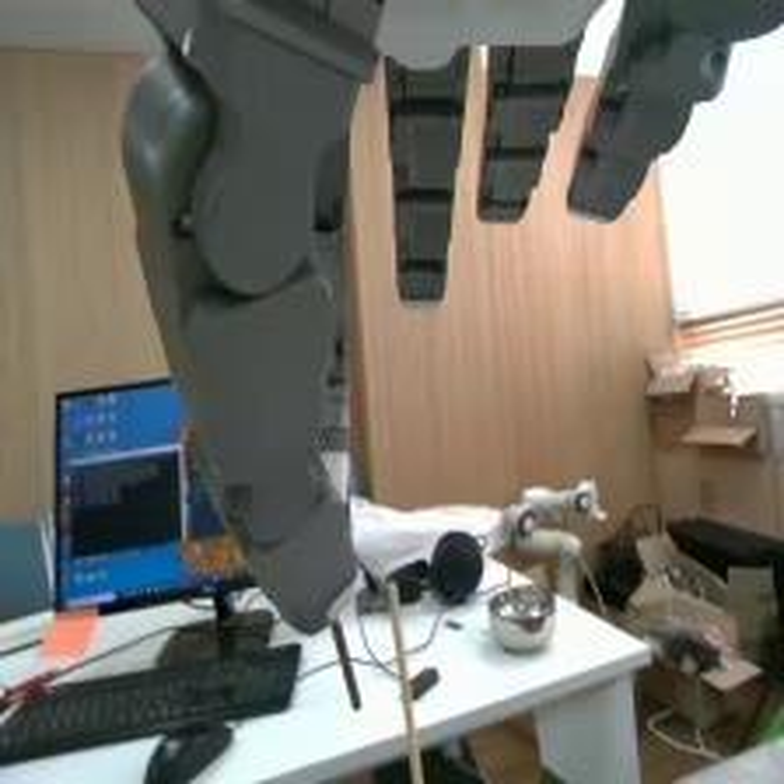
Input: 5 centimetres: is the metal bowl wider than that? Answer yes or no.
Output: Yes
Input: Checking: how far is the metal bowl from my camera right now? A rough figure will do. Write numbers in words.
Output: Seventy-five centimetres
